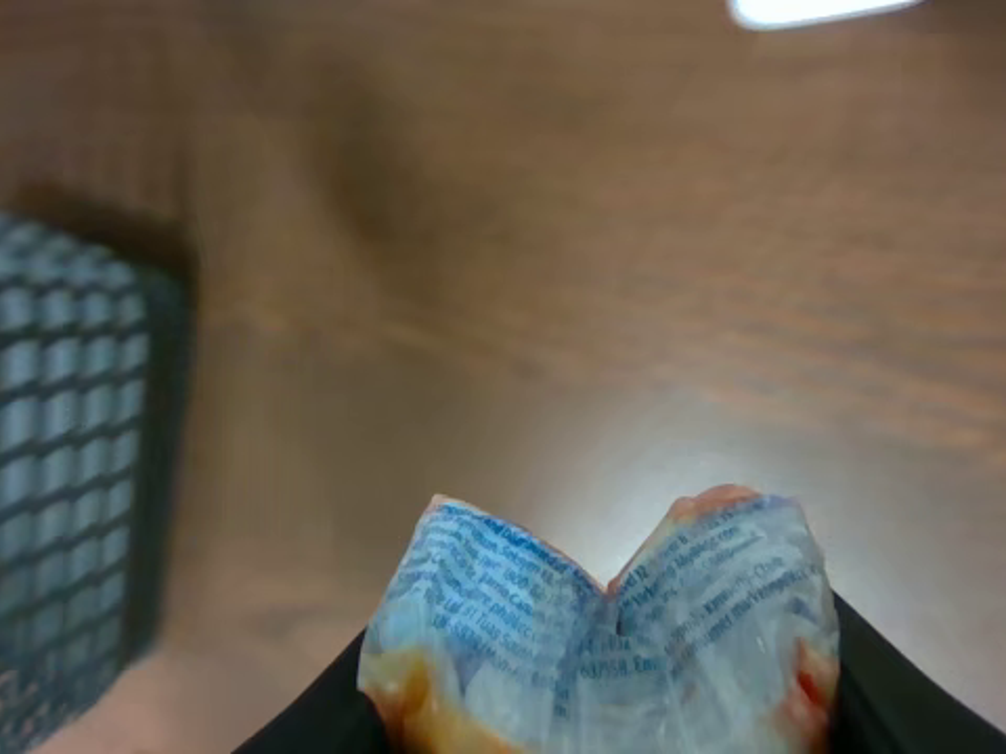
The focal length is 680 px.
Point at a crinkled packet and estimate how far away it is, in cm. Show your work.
Location: (522, 660)
Endpoints: (372, 619), (835, 619)
Size in pixels = 835 - 372 = 463 px
True size ≈ 5.0 cm
Distance = focal length × true size / size in pixels = 680 × 5.0 / 463 = 7.3 cm
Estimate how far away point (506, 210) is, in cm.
39.0
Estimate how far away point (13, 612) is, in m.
0.408
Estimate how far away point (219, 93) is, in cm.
45.9
